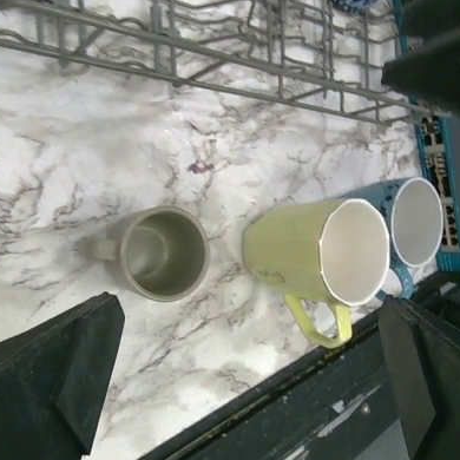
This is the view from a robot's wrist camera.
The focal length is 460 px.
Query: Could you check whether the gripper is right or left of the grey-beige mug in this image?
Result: right
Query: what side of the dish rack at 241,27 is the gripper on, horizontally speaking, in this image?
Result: right
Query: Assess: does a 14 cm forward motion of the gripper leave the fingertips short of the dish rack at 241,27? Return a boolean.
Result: true
